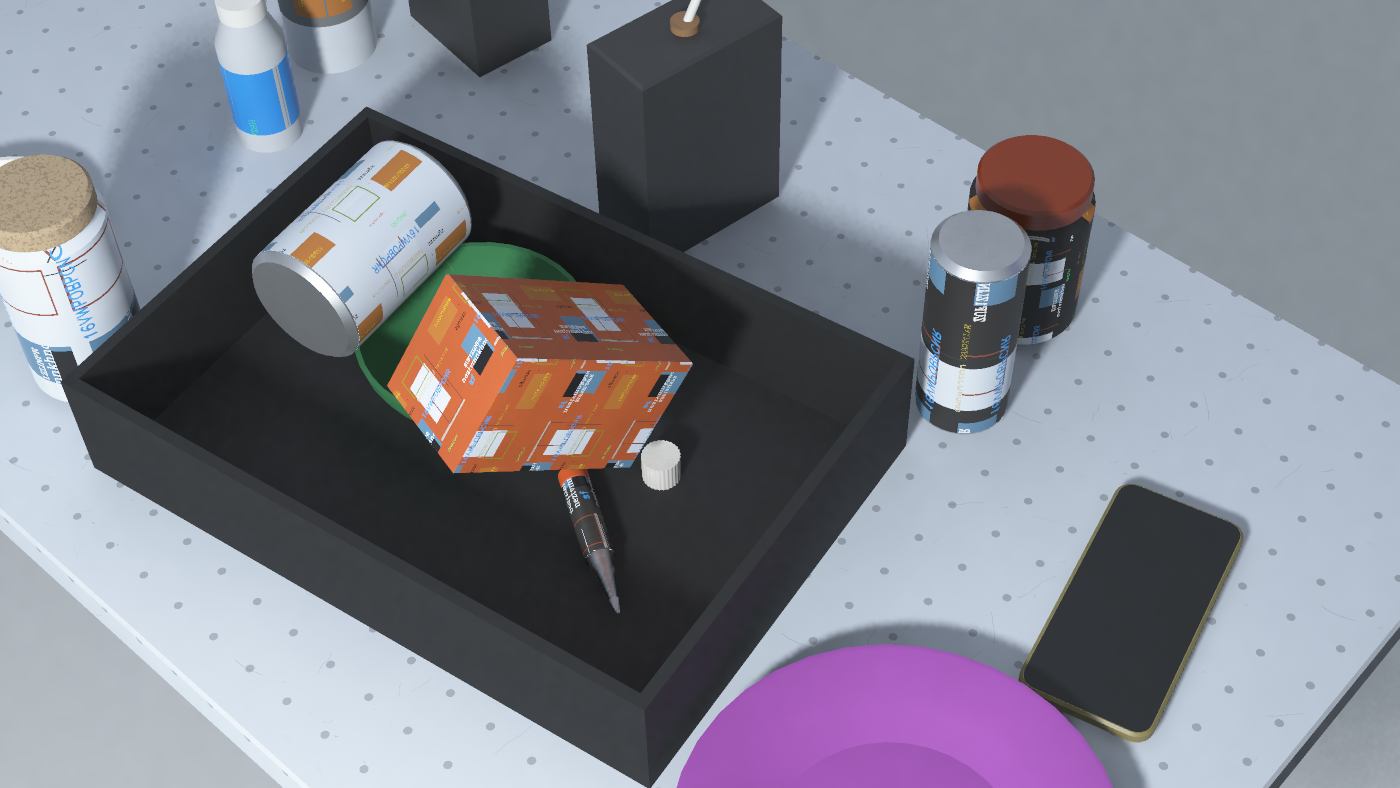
please estimate depth for the cap at pixel (661,465)
Options: 0.610m | 1.119m | 0.182m | 0.333m
1.119m
How far away from the viewer does the can at pixel (971,320) sit?
Options: 0.542m | 0.272m | 2.144m | 1.077m
1.077m
Given the spot at pixel (582,579) and the spot at pixel (857,100), return the one closer to the camera.
Options: the spot at pixel (857,100) | the spot at pixel (582,579)
the spot at pixel (582,579)
Please tell me the depth of the jar at pixel (1049,218) as seen from the camera.
Options: 1.116m | 0.524m
1.116m
